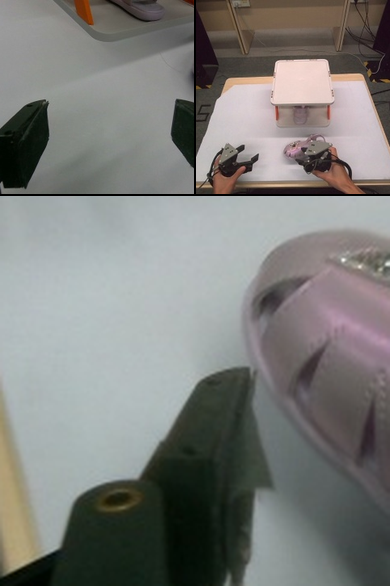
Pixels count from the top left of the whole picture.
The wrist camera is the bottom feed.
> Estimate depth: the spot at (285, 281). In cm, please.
Estimated at 11.6 centimetres.
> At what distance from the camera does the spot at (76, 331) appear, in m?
Close to 0.189 metres.
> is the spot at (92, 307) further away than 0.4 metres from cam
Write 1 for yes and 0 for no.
0
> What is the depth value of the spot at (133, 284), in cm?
It's about 19.7 centimetres away.
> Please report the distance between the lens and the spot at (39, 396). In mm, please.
Around 177 millimetres.
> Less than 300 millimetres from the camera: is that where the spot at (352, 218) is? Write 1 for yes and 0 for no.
1
